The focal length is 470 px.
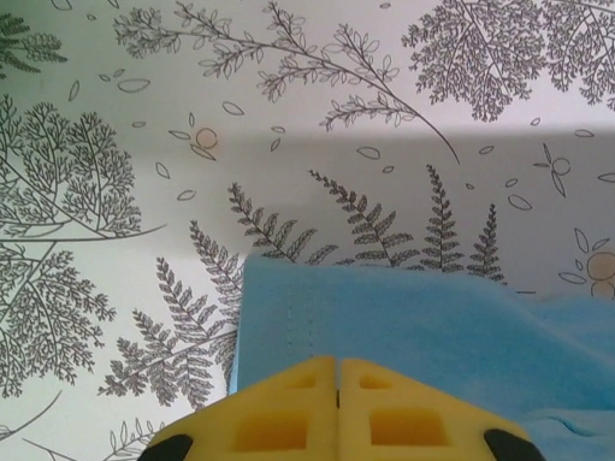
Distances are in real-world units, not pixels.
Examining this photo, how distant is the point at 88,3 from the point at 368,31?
0.329ft

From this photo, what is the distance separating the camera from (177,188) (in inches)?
6.72

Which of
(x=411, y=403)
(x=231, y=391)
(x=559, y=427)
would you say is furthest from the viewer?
(x=231, y=391)

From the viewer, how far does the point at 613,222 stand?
0.17 m

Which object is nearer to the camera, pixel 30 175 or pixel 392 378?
pixel 392 378

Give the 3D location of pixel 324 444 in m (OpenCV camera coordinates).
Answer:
(0.002, 0.028, 0.063)

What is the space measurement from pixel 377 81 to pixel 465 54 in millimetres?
34

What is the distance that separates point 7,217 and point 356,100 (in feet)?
0.43

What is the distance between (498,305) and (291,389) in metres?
0.11

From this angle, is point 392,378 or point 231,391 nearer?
point 392,378

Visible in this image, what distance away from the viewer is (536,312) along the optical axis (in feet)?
0.56

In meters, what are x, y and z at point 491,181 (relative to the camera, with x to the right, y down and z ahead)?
(0.069, -0.018, 0.171)

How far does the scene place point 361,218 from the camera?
172 mm

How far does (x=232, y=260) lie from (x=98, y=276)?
49mm

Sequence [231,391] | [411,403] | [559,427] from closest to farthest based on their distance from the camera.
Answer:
1. [411,403]
2. [559,427]
3. [231,391]

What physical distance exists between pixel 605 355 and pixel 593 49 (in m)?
0.11

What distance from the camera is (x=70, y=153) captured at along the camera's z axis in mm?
169

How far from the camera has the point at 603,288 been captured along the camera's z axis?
17.4cm

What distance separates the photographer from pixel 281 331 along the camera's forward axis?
16.6 centimetres

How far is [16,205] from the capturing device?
0.560 ft

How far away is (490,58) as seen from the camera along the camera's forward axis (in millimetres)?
167

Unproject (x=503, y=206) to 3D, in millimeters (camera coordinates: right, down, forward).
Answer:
(74, -9, 172)
